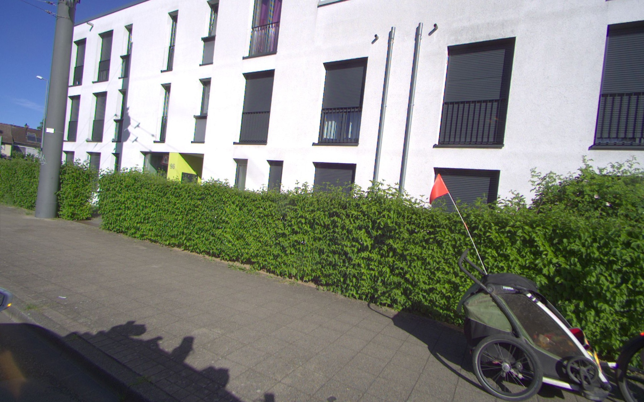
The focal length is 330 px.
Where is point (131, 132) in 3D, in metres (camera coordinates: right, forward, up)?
(-8.46, 14.60, 3.28)

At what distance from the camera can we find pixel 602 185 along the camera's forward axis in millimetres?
4433

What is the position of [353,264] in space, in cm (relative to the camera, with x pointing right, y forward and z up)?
(45, 498, -79)

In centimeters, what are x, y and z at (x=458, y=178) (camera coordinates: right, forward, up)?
(322, 790, 74)

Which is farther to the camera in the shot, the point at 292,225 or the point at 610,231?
the point at 292,225

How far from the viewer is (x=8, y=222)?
8615 millimetres

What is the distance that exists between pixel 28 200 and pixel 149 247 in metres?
7.49

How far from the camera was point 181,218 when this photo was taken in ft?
24.2

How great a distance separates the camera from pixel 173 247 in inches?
307

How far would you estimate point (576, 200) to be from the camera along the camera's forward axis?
14.9 feet

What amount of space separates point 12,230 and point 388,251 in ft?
27.7

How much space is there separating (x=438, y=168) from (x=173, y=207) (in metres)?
6.21

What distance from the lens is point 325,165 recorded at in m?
9.74

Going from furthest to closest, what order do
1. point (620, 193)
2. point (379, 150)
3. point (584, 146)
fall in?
1. point (379, 150)
2. point (584, 146)
3. point (620, 193)

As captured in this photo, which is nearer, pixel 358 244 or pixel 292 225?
pixel 358 244

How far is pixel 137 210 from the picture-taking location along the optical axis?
319 inches

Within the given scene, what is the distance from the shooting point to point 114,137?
50.5 feet

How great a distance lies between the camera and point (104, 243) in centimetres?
711

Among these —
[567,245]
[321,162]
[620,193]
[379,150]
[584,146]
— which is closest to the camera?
[567,245]

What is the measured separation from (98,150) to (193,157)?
6.04 metres

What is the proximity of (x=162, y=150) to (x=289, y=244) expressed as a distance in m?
10.1

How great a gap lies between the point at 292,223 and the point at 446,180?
420cm
